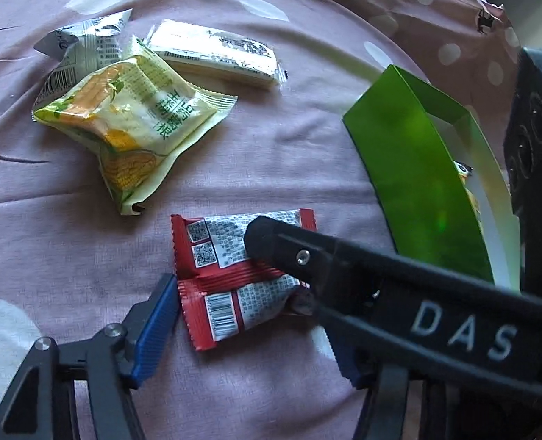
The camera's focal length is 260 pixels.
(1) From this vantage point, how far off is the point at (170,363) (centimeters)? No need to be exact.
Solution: It's 10 centimeters away.
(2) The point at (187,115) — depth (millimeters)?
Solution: The camera is 129 millimeters from the point at (187,115).
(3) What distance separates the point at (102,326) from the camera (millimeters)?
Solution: The camera is 92 millimeters from the point at (102,326).
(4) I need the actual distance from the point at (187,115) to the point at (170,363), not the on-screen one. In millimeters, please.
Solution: About 126 millimeters apart.
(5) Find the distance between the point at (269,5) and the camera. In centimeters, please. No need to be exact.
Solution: It's 25 centimeters away.
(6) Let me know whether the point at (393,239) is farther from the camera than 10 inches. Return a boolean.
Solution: False
